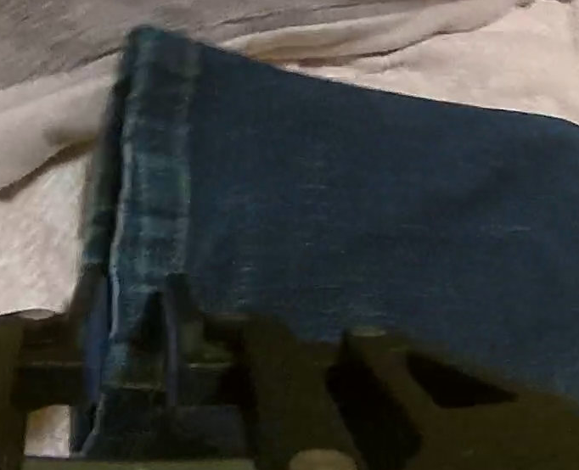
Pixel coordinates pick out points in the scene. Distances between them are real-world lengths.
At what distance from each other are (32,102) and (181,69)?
0.04 m

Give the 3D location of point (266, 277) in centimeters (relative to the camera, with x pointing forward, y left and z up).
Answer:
(18.1, 0.6, -1.2)

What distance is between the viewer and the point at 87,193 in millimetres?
167

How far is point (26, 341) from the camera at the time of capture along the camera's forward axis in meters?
0.09

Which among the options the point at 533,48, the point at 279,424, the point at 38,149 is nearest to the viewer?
the point at 279,424

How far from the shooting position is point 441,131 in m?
0.23

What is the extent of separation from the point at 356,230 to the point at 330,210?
0.01 m

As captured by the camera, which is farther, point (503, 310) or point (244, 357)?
point (503, 310)

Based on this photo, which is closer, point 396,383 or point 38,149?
point 396,383

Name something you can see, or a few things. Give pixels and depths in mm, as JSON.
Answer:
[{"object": "jeans", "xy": [406, 204], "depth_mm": 210}]

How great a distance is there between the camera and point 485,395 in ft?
0.28

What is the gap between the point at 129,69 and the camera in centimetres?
16.8

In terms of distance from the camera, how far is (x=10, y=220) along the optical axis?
0.520 feet

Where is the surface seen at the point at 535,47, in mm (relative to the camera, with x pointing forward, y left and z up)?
(296, -128, 88)

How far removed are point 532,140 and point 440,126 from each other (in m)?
0.05

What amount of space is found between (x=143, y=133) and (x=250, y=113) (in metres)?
0.04

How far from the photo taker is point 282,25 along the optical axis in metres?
0.21

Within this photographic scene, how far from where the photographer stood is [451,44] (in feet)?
0.88
